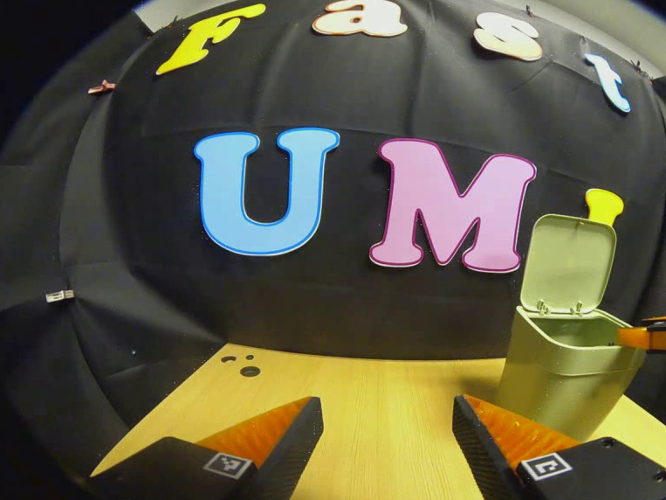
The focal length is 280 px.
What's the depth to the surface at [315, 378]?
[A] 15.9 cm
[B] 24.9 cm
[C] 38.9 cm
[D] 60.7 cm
[D] 60.7 cm
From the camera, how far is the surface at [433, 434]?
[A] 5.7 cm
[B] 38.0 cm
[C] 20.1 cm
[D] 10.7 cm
[B] 38.0 cm
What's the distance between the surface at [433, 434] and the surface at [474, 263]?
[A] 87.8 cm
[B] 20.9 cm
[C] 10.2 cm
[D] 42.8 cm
[D] 42.8 cm
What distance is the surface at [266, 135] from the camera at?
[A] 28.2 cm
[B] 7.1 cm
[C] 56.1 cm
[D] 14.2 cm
[C] 56.1 cm
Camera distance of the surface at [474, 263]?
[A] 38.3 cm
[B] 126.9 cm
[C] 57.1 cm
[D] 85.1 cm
[C] 57.1 cm
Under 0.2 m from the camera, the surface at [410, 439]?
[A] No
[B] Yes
[A] No
